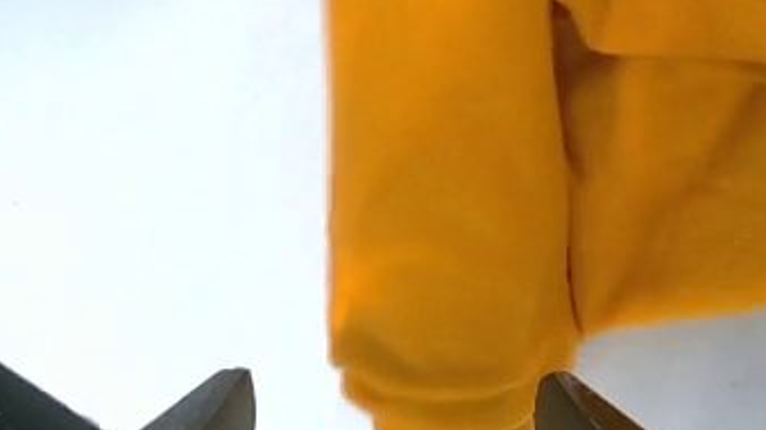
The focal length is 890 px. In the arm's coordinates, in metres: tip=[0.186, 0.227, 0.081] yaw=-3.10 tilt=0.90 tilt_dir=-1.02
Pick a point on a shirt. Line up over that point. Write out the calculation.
Shirt: pixel (447, 351)
Going straight down, the gripper lands at: (473, 358)
Gap right in the image: about -0.004 m
Gap up in the image: about 0.001 m
Image right, in the arm's axes = (cos(yaw), sin(yaw)) = (cos(-3.10), sin(-3.10)) = (-0.999, -0.042)
Image up, in the arm's axes = (-sin(yaw), cos(yaw)) = (0.042, -0.999)
Move = gap right * image right + gap up * image up = -0.004 * (-0.999, -0.042) + 0.001 * (0.042, -0.999) = (0.004, -0.001) m
Goal = tip + move = (0.186, 0.227) + (0.004, -0.001) = (0.190, 0.226) m
Distance to move = sqrt(0.004^2 + (-0.001)^2) = 0.004 m
Lined up to begin with (within 0.02 m)? 0.004 < 0.02, so yes
